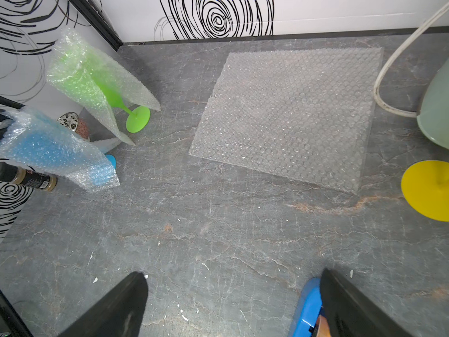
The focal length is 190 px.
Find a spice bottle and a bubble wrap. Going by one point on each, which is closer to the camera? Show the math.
Spice bottle: pixel (7, 173), depth ~ 42.9 cm
Bubble wrap: pixel (39, 143), depth ~ 32.2 cm
Compare the depths: 32.2 < 42.9
Closer to the camera: bubble wrap
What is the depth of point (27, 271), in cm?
43.7
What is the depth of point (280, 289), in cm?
26.4
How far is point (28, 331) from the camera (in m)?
0.38
